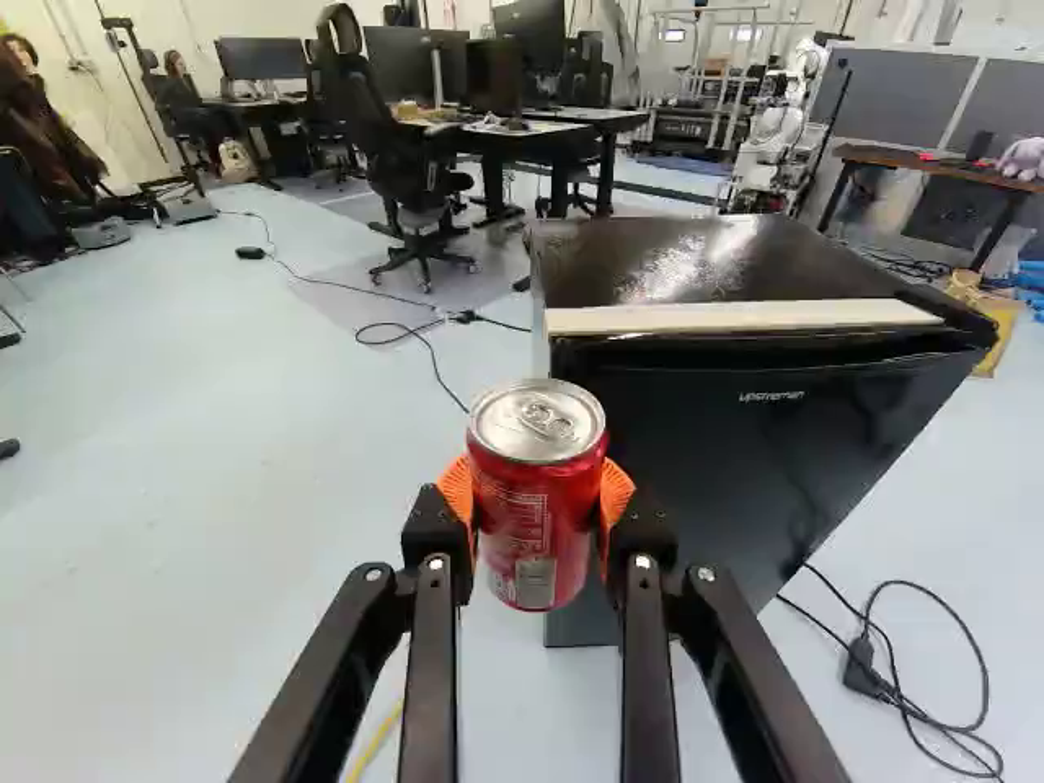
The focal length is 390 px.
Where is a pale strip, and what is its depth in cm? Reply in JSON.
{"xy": [743, 315], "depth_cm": 41.5}
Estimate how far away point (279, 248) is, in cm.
279.6
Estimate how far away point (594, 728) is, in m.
0.774
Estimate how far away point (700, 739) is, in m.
0.766
